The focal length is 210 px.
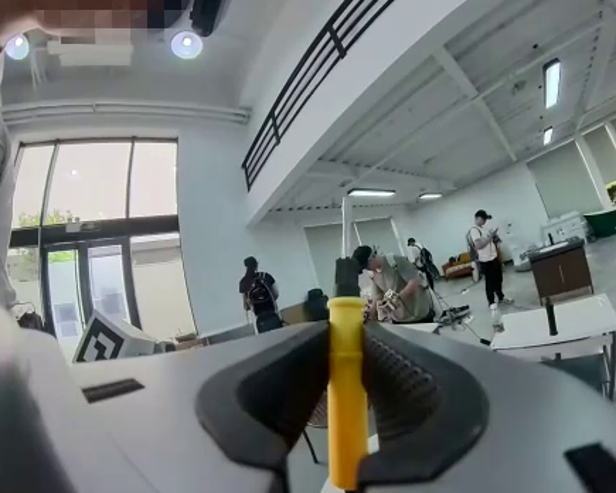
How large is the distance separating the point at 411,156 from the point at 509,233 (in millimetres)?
3771

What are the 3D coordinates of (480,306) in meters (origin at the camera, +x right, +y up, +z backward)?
(2.895, -1.143, -2.906)

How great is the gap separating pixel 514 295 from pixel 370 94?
392.4 cm

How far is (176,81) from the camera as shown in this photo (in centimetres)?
307.4

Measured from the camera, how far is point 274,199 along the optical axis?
306.9 cm

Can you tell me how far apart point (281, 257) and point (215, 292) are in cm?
137.9

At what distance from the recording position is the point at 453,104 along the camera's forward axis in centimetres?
176.7

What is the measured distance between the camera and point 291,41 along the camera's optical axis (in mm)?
2330

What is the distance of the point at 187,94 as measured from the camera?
336.8 cm

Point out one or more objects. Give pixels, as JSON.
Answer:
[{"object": "yellow handle", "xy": [343, 387]}]

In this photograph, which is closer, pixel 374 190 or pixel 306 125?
pixel 306 125

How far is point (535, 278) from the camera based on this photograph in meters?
1.92

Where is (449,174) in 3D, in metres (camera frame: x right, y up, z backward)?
(3.390, 1.696, -4.225)

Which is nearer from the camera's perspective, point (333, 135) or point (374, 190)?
point (333, 135)

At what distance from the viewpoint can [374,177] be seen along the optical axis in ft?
11.84

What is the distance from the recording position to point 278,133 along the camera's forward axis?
2819mm

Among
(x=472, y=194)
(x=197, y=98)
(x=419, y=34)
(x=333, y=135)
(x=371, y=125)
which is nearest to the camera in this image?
(x=419, y=34)

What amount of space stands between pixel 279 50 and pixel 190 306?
4.33 metres
